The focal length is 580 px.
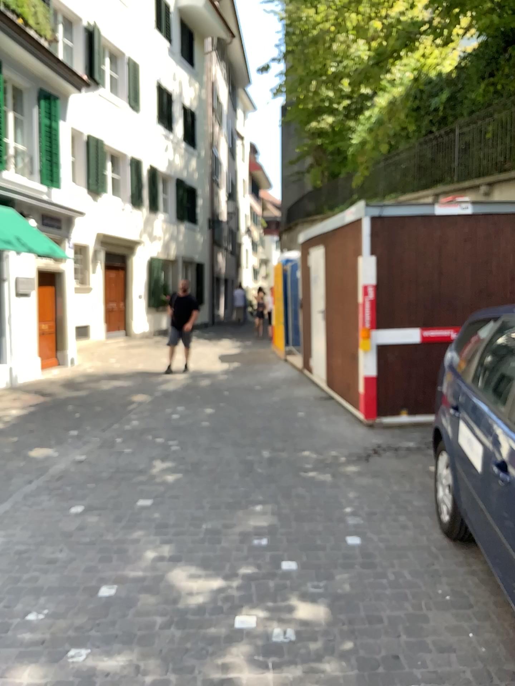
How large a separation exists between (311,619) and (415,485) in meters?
1.96

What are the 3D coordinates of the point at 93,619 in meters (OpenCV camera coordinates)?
(-0.80, 1.36, 2.84)

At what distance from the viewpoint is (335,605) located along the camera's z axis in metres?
2.88

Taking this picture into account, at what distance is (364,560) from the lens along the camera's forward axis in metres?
3.34

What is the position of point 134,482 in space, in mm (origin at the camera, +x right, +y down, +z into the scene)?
(-1012, 1151, 4730)

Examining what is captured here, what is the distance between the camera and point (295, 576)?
125 inches

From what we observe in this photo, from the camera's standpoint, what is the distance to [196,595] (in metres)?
3.02

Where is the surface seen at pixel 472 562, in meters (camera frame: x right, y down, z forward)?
(1.19, 1.24, 3.24)

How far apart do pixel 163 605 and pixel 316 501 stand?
1.61 m

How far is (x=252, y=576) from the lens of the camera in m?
3.20

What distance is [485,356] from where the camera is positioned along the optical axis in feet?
10.3

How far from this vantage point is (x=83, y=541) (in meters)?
3.70

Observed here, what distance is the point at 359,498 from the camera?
14.0 feet

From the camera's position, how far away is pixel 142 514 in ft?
13.4
